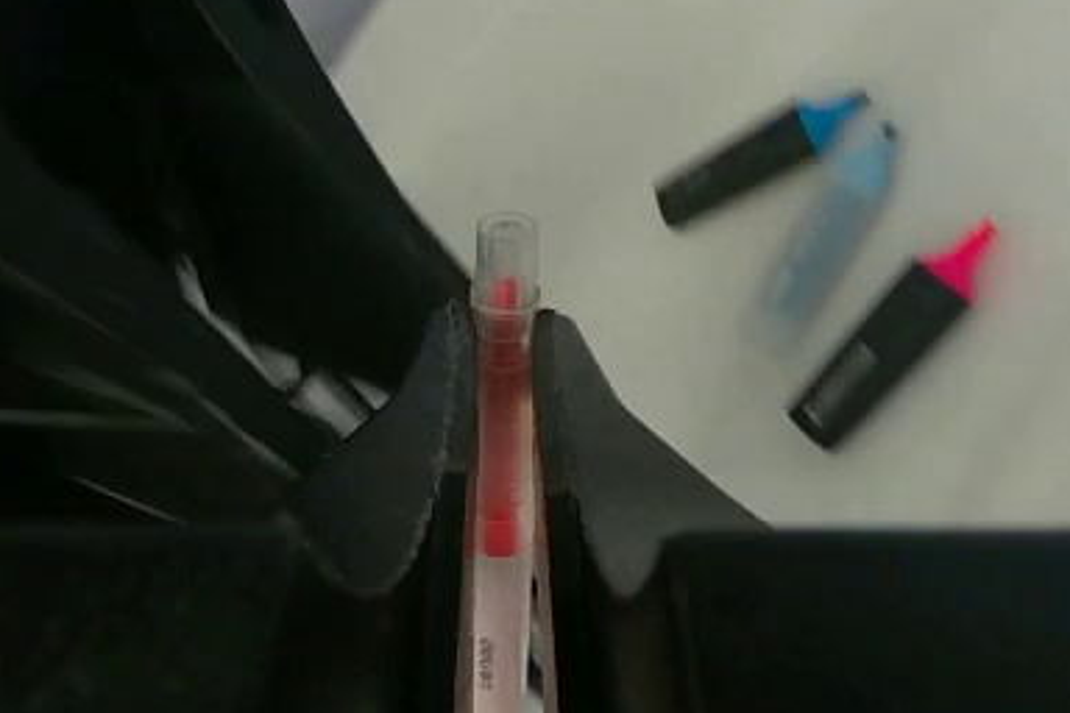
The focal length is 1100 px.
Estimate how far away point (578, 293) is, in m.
0.499
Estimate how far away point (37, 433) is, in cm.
16.1
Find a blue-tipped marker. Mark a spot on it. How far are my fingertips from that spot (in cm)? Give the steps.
Where the fingertips would meet: pixel (508, 341), depth ≈ 14.9 cm
Blue-tipped marker: pixel (792, 137), depth ≈ 44.5 cm
Forward = object depth − fingertip depth = 44.5 − 14.9 = 29.6 cm
Right of the fingertips ≈ 11.2 cm
Down from the fingertips ≈ -4.4 cm
Distance = √(forward² + right² + down²) = √(29.6² + 11.2² + (-4.4)²) = 32.0 cm
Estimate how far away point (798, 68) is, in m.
0.475
